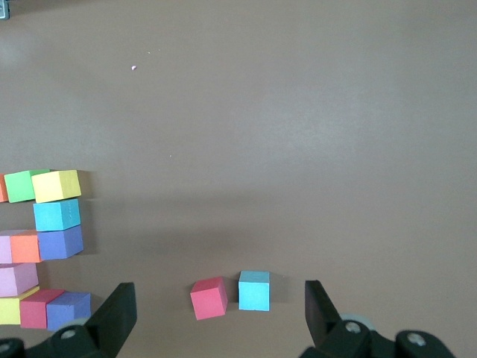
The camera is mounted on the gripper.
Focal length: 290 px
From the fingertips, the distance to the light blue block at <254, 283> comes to 0.440 metres.
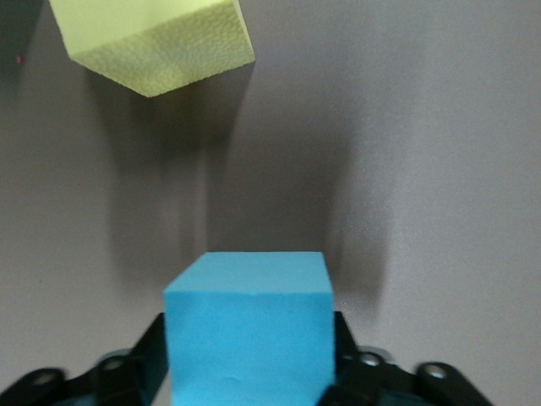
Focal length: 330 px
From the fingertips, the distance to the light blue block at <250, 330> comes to 0.065 metres.
